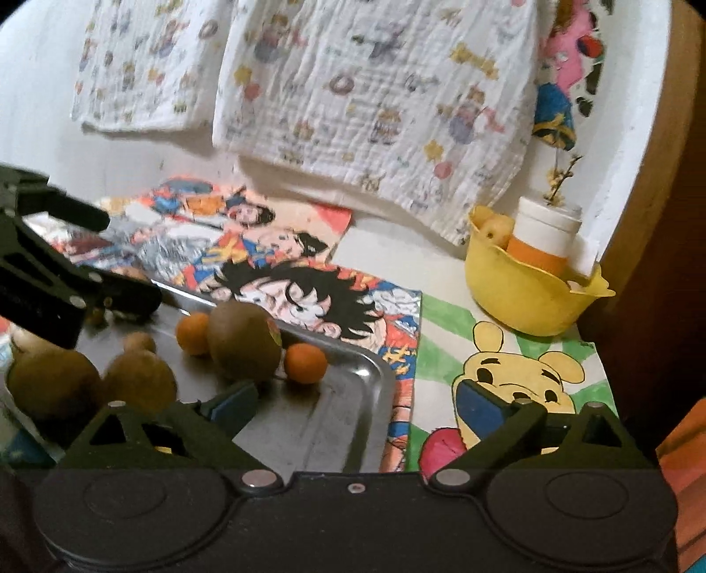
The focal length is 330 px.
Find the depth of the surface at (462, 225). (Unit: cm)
46.8 centimetres.
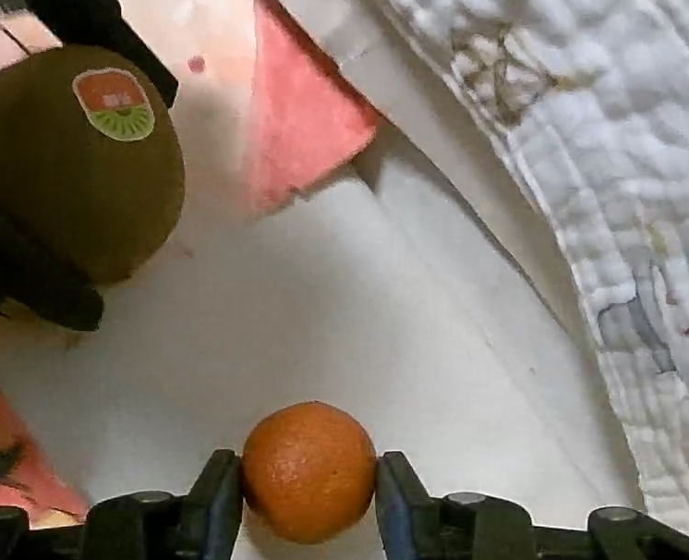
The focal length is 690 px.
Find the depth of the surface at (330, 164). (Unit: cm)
23.7 centimetres.
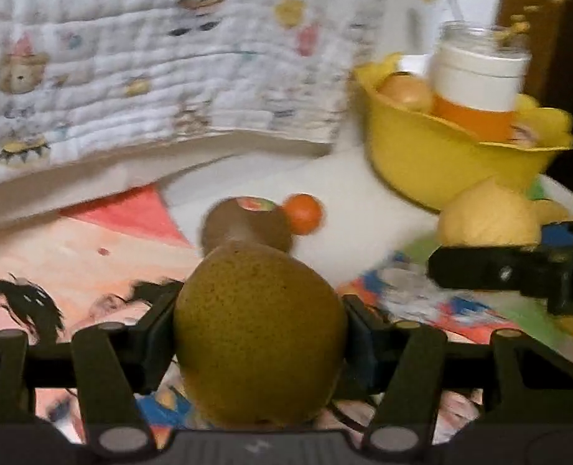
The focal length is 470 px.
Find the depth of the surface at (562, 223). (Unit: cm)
22.2 centimetres.
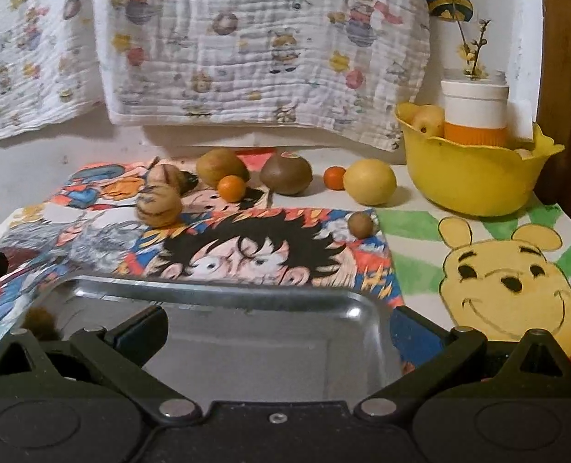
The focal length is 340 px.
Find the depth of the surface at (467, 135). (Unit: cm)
33.4 centimetres.
